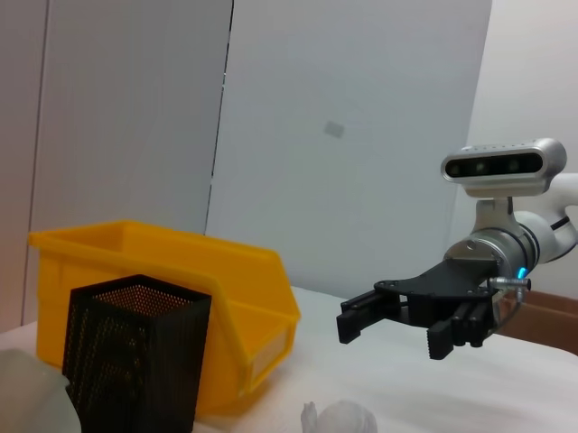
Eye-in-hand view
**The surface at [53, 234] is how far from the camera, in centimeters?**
49.5 cm

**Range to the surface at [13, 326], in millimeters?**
574 mm

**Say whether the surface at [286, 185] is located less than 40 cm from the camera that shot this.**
Nope

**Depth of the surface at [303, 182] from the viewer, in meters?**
0.901 m

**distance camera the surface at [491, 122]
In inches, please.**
101.3 in

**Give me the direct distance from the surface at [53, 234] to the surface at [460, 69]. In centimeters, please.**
61.6 cm

